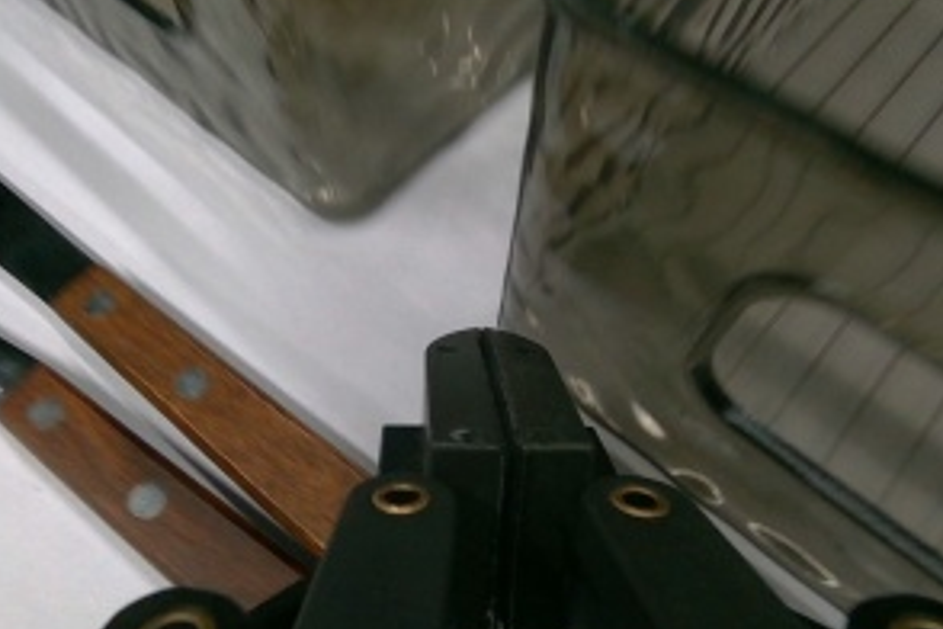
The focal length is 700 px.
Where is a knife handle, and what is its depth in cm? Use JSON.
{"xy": [293, 473], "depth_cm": 11.5}
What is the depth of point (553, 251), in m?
0.098
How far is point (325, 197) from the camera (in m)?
0.143
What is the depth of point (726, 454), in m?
0.102
